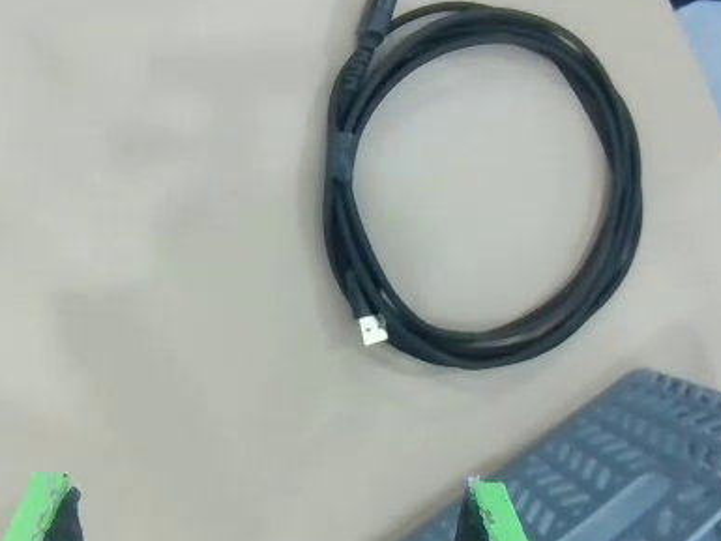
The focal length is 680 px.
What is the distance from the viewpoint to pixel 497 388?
12.89 inches

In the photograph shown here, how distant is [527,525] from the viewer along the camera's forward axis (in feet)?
0.936

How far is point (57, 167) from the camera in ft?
0.862

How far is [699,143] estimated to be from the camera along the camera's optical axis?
33.8cm

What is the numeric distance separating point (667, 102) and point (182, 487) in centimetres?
31.2

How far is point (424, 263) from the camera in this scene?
1.012 ft

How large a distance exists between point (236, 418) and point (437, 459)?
0.101 m

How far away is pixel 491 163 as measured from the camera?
1.016 feet

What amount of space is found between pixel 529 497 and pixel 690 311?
0.144 meters

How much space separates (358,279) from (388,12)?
0.113 m

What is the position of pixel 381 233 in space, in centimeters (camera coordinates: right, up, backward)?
(0.9, 1.7, -30.2)

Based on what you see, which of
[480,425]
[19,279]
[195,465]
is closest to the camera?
[19,279]

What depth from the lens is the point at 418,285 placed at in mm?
309

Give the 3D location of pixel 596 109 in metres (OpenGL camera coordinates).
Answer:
(0.115, 0.079, -0.313)

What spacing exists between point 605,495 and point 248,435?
16.3 cm

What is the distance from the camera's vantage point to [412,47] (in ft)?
0.914

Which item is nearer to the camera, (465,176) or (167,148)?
(167,148)

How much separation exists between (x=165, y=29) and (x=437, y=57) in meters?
0.115

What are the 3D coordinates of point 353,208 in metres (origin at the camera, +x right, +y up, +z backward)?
(-0.003, 0.025, -0.279)

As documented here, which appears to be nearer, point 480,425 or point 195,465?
point 195,465

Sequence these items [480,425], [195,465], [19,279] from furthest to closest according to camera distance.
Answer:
[480,425] > [195,465] > [19,279]

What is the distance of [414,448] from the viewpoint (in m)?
0.321

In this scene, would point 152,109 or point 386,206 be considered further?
point 386,206
